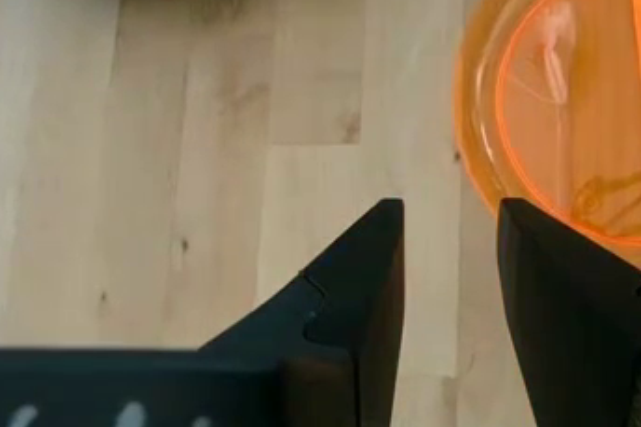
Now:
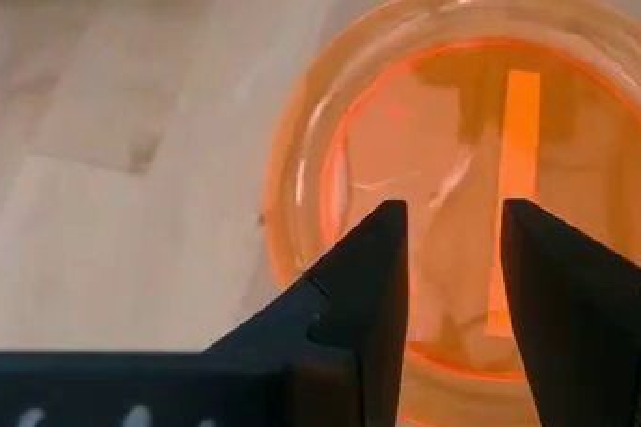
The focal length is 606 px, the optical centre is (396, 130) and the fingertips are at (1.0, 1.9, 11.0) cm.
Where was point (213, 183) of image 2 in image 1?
[411, 137]
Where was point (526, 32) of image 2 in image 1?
out of view
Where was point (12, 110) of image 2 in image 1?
[243, 118]
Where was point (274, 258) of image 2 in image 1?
[476, 183]
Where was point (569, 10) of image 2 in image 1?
out of view
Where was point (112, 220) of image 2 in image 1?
[344, 182]
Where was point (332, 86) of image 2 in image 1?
[489, 39]
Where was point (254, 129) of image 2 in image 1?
[431, 87]
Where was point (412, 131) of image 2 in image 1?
[560, 58]
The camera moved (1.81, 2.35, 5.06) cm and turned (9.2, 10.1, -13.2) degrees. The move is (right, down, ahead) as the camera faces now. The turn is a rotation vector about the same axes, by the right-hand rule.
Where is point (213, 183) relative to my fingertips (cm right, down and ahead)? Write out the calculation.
Same point in image 1: (411, 137)
Lens distortion: small
Corrected for the turn = (411, 137) rotated by (-9.2, -10.1, 13.2) degrees = (290, 226)
Disparity in x = 290 − 213 = 77 px
Pixels from centre = 290 − 396 = -106 px
Depth = (focal length × move right − pixels from centre × move ahead) ÷ disparity = (606 × 1.81 − (-106) × 5.06) ÷ 77 = (1096.86 − (-536.36)) ÷ 77 = 1633.22 ÷ 77 = 21.2 cm
Right of the camera = (x − centre x) × depth ÷ focal length = (213 − 396) × 21.2 ÷ 606 = -6.4 cm
Down from the camera = (y − centre y) × depth ÷ focal length = (183 − 130) × 21.2 ÷ 606 = 1.9 cm
Offset = (right, down, depth) − fingertips = (-6.4, 1.9, 21.2) − (1.0, 1.9, 11.0) = (-7.4, 0.0, 10.2) cm
Between the fingers? no
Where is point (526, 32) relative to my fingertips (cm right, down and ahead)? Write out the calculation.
Same point in image 1: out of view, so can't triangulate
Depth by eye ≈ 23.1 cm
Right of the camera = (x − centre x) × depth ÷ focal length = (526 − 396) × 23.1 ÷ 606 = 5.0 cm
Down from the camera = (y − centre y) × depth ÷ focal length = (32 − 130) × 23.1 ÷ 606 = -3.7 cm
Offset = (right, down, depth) − fingertips = (5.0, -3.7, 23.1) − (1.0, 1.9, 11.0) = (4.0, -5.6, 12.1) cm
Between the fingers? no
